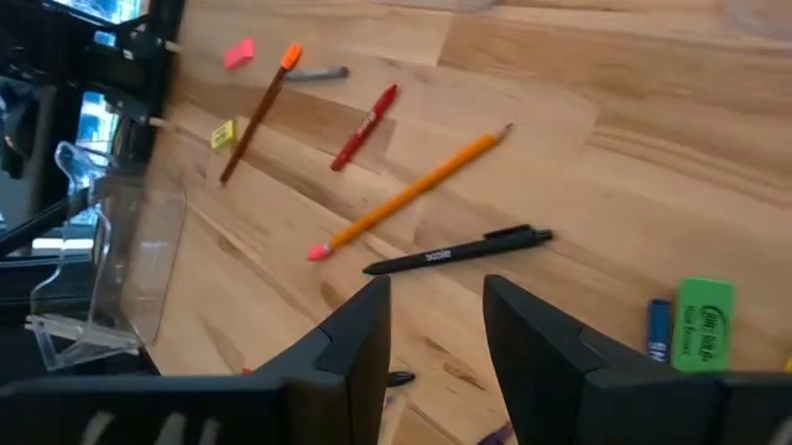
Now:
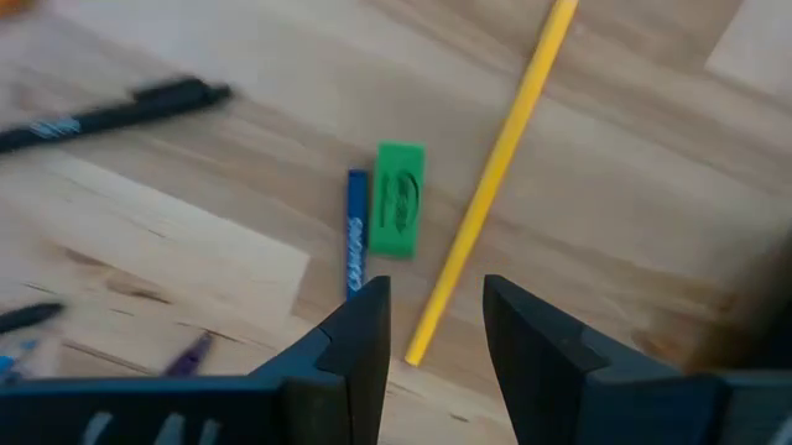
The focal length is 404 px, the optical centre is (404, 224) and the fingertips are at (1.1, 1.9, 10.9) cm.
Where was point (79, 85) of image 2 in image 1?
[454, 230]
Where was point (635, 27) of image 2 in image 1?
out of view
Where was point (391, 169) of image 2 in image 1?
[695, 302]
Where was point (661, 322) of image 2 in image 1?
out of view
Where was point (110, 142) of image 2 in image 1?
[467, 267]
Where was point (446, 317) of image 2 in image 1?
out of view
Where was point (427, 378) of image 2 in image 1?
out of view
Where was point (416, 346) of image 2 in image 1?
out of view
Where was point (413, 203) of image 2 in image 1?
[721, 335]
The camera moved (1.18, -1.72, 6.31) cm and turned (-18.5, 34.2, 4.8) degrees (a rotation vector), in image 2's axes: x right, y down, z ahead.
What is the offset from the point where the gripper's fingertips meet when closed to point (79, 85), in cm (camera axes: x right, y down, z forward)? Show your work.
Match in image 1: (454, 230)
Lens distortion: small
Without the rotation = (454, 230) rotated by (18.5, -34.2, -4.8) degrees = (184, 90)
Disparity in x = 184 - 79 = 105 px
Pixels from centre = 184 - 404 = -220 px
Depth = (focal length × move right - pixels from centre × move ahead) / disparity = (404 × 1.18 - (-220) × 6.31) / 105 = (476.72 - (-1388.2)) / 105 = 1864.92 / 105 = 17.8 cm
Right of the camera ≈ -14.5 cm
Down from the camera ≈ -6.2 cm
From the fingertips = (right, down, depth) - fingertips = (-14.5, -6.2, 17.8) - (1.1, 1.9, 10.9) = (-15.6, -8.1, 6.9) cm
Would closing now pinch that exact spot? no
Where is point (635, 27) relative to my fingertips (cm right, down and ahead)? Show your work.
Match in image 1: out of view, so can't triangulate
Depth ≈ 15.2 cm
Right of the camera = (x - centre x) × depth / focal length = (635 - 404) × 15.2 / 404 = 8.7 cm
Down from the camera = (y - centre y) × depth / focal length = (27 - 224) × 15.2 / 404 = -7.4 cm
From the fingertips = (right, down, depth) - fingertips = (8.7, -7.4, 15.2) - (1.1, 1.9, 10.9) = (7.6, -9.3, 4.3) cm
Would closing now pinch that exact spot? no
